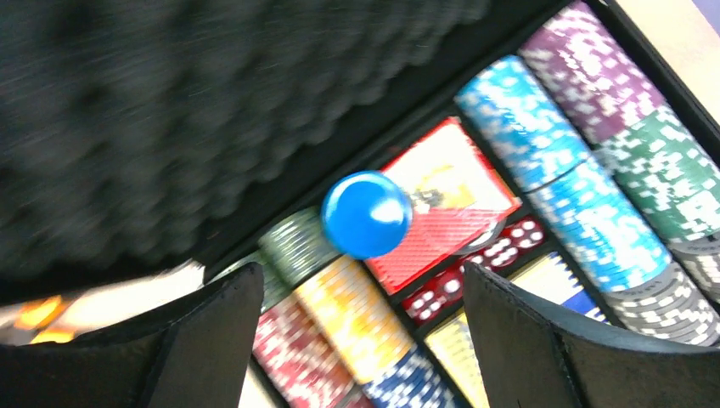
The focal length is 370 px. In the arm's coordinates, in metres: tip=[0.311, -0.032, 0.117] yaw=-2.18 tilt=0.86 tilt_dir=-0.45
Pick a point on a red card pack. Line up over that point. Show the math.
Red card pack: at (450, 191)
Where the gripper would land: (383, 258)
Gap right in the image ≈ 0.039 m
Gap up in the image ≈ 0.039 m
Image right, in the arm's axes = (cos(yaw), sin(yaw)) = (cos(-2.18), sin(-2.18)) = (-0.572, -0.820)
Image up, in the arm's axes = (-sin(yaw), cos(yaw)) = (0.820, -0.572)
Move = gap right × image right + gap up × image up = 0.039 × (-0.572, -0.820) + 0.039 × (0.820, -0.572) = (0.010, -0.054) m
Target = tip + move = (0.311, -0.032) + (0.010, -0.054) = (0.321, -0.086) m
Distance to move = √(0.010² + (-0.054)²) = 0.055 m
Lined up before moving (within 0.02 m)? 0.055 ≥ 0.02, so no
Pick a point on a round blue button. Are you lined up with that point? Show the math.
Round blue button: at (366, 214)
Where the gripper would land: (383, 258)
Gap right in the image ≈ -0.009 m
Gap up in the image ≈ 0.025 m
Image right, in the arm's axes = (cos(yaw), sin(yaw)) = (cos(-2.18), sin(-2.18)) = (-0.572, -0.820)
Image up, in the arm's axes = (-sin(yaw), cos(yaw)) = (0.820, -0.572)
Move = gap right × image right + gap up × image up = -0.009 × (-0.572, -0.820) + 0.025 × (0.820, -0.572) = (0.026, -0.007) m
Target = tip + move = (0.311, -0.032) + (0.026, -0.007) = (0.337, -0.039) m
Distance to move = √(0.026² + (-0.007)²) = 0.027 m
Lined up (within 0.02 m)? 0.027 ≥ 0.02, so no
